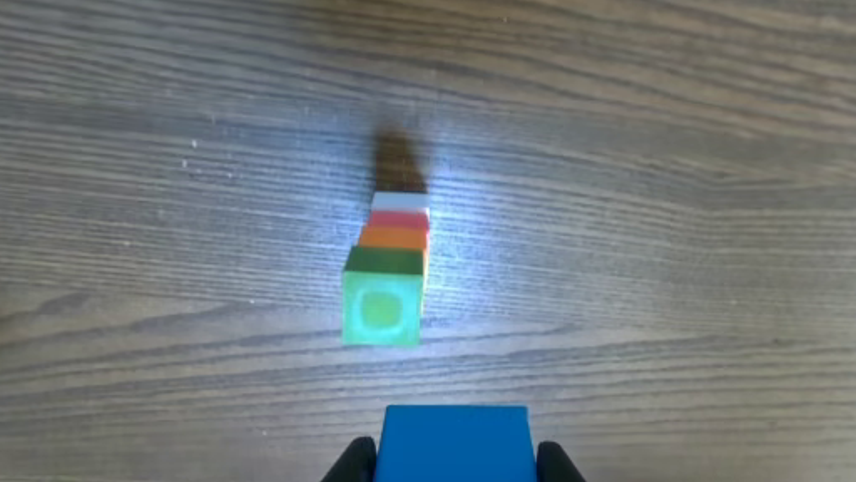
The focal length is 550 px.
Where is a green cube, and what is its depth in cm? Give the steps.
Position in the image: (383, 270)
Edge pixels: (381, 343), (384, 248)
Span in pixels = sqrt((384 - 381)^2 + (343 - 248)^2) = 95 px
Real span: about 3.3 cm
Depth = focal length * real span / span in pixels = 550 * 3.3 / 95 = 19.1 cm
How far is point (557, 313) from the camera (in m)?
0.299
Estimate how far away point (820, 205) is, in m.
0.287
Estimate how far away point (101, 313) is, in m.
0.279
